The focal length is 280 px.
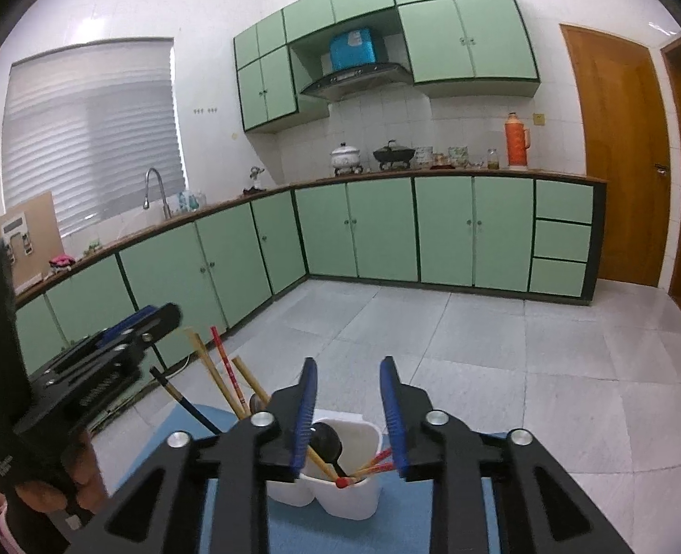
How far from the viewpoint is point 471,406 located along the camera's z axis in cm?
90.0

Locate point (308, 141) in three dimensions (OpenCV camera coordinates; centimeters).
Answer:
(-30.7, -127.2, 243.9)

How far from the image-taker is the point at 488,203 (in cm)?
141.7

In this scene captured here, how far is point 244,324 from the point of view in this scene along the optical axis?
1.770 meters

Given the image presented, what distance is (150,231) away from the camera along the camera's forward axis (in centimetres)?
118.2

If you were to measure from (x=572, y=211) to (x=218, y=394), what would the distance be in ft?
6.814

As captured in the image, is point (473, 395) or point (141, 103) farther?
point (141, 103)

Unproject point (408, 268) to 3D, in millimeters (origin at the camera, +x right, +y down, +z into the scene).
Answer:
(456, -56, 1863)

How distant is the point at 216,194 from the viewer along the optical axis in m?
2.073

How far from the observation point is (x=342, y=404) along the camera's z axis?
1044mm

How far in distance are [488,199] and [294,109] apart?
153.7 cm

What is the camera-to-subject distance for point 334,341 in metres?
1.457

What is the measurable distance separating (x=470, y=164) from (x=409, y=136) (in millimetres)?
605

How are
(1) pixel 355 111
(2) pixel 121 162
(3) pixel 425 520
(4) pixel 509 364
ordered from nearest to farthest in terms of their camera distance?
(3) pixel 425 520 → (4) pixel 509 364 → (2) pixel 121 162 → (1) pixel 355 111

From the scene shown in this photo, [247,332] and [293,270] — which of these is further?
[293,270]

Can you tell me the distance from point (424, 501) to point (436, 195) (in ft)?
5.214

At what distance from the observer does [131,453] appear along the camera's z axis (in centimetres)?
79.8

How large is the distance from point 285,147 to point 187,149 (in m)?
1.053

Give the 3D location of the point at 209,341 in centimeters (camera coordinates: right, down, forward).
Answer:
(-78.2, 37.3, 153.1)

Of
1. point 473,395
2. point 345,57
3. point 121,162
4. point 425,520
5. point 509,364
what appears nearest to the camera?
point 425,520

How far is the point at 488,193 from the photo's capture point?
4.571ft

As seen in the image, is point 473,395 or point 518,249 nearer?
point 473,395

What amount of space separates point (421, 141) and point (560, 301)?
1522 mm
